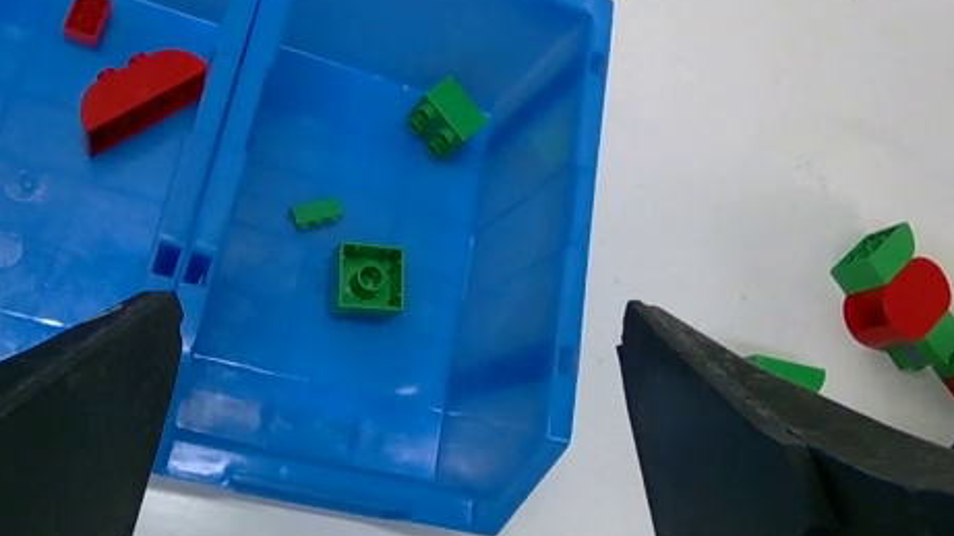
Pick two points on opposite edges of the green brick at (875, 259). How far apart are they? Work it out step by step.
True size ≈ 5.8 cm
Edges: (844, 291), (910, 225)
Size in the image = √((910 - 844)² + (291 - 225)²) = 93 px
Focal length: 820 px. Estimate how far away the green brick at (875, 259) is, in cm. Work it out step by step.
Depth = focal length × true size / size in the image = 820 × 5.8 / 93 = 51.1 cm
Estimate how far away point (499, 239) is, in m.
0.40
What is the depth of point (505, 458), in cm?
32.5
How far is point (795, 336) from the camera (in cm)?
49.4
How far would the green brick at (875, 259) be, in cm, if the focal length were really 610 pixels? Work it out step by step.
Depth = focal length × true size / size in the image = 610 × 5.8 / 93 = 38.0 cm
